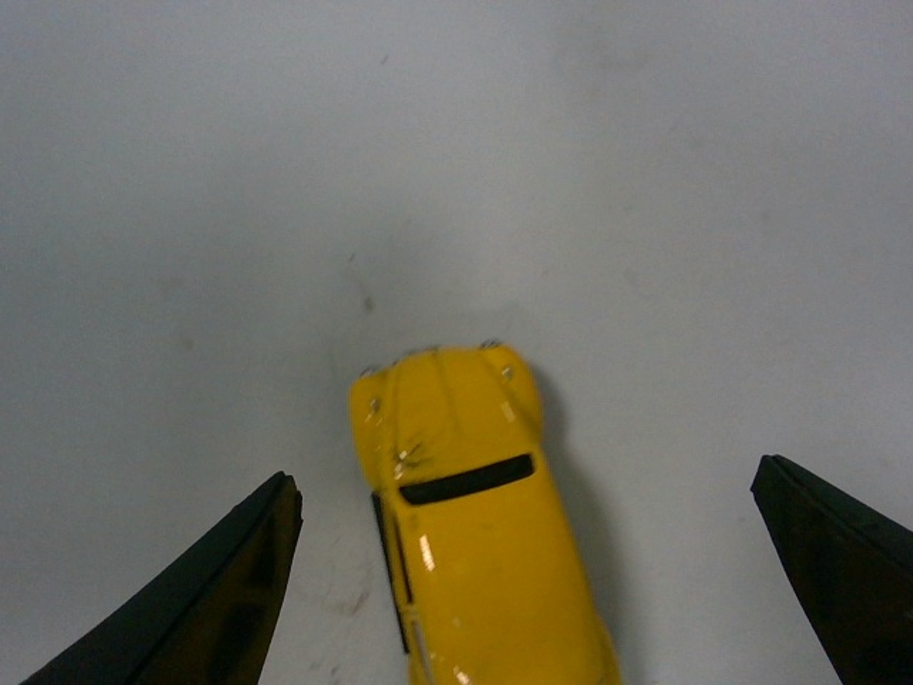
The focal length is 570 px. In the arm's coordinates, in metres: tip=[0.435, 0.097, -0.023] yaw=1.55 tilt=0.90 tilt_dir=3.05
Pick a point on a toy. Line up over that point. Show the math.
Toy: at (492, 600)
Going straight down, the gripper lands at: (481, 494)
Offset right in the image ~ 0.001 m
Offset up in the image ~ -0.021 m
Image right, in the arm's axes = (cos(yaw), sin(yaw)) = (cos(1.55), sin(1.55)) = (0.021, 1.000)
Image up, in the arm's axes = (-sin(yaw), cos(yaw)) = (-1.000, 0.021)
Move = offset right * image right + offset up * image up = 0.001 * (0.021, 1.000) + (-0.021) * (-1.000, 0.021) = (0.021, 0.001) m
New position = tip + move = (0.435, 0.097) + (0.021, 0.001) = (0.456, 0.098) m
Distance to move = sqrt(0.021**2 + 0.001**2) = 0.021 m
Lined up before moving (within 0.02 m)? 0.021 >= 0.02, so no
